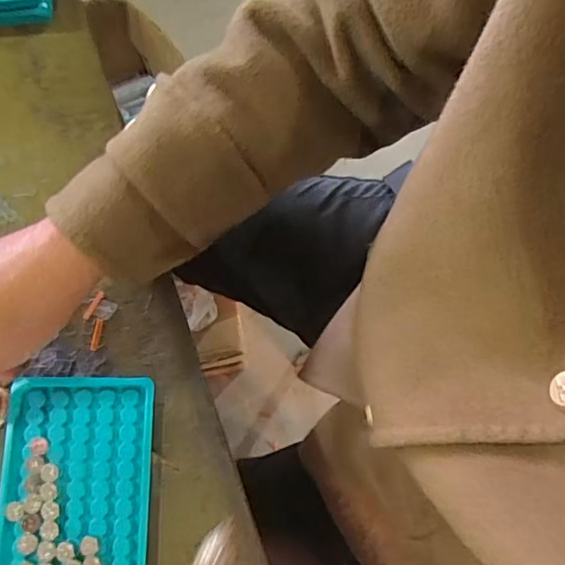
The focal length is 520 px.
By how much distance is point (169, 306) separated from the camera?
1.215 ft

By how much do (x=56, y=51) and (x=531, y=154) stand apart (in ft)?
1.24

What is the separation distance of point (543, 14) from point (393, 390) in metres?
0.16

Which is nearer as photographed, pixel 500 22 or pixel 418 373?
pixel 500 22

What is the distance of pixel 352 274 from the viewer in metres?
0.48

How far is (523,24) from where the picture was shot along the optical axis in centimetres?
17.9

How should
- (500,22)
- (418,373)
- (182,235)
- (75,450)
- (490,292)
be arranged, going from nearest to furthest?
(500,22)
(490,292)
(418,373)
(182,235)
(75,450)

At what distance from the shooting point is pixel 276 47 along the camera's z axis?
0.918 ft

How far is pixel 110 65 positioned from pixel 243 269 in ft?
2.42

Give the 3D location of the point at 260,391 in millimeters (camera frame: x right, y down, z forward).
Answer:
(-45, 219, 1042)

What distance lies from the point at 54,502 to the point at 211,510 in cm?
9.9

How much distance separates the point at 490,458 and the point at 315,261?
0.930 ft

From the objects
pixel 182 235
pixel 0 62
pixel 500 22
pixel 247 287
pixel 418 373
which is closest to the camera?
pixel 500 22

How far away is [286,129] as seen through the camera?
0.29 metres

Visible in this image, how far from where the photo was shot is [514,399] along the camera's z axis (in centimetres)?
21.8

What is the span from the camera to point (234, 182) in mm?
291

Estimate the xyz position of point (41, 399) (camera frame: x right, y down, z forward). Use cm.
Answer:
(-16.1, 7.8, 34.1)

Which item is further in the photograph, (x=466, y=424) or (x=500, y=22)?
(x=466, y=424)

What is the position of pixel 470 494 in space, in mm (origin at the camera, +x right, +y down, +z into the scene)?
(75, 86, 214)

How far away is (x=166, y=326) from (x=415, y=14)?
0.24 m

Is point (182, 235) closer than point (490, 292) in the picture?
No

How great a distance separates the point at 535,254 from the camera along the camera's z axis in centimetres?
20.4

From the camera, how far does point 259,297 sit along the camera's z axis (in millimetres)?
502
